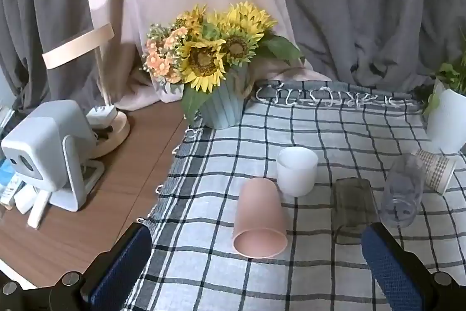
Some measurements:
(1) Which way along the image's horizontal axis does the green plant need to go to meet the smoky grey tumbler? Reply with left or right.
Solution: left
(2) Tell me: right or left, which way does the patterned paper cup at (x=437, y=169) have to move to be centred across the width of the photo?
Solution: left
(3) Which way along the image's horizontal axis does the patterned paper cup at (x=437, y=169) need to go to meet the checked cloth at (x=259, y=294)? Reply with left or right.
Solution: left
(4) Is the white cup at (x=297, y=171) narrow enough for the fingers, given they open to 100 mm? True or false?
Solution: true
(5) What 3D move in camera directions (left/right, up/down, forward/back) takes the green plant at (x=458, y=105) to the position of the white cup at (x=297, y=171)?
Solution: left by 355 mm, down by 124 mm and back by 21 mm
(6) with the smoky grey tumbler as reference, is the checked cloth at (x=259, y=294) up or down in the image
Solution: down
